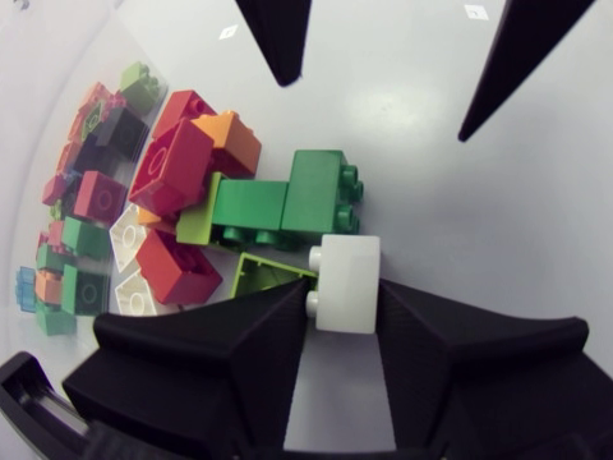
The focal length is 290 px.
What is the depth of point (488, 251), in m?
0.113
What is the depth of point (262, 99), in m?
0.164
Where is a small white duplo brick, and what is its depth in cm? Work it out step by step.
Pixel: (342, 284)
Opposite edges: (343, 333), (347, 235)
Size in pixels = √((347 - 343)² + (333 - 235)²) = 98 px
True size ≈ 3.3 cm
Distance from the camera = focal length × true size / size in pixels = 290 × 3.3 / 98 = 9.8 cm
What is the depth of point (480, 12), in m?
0.152
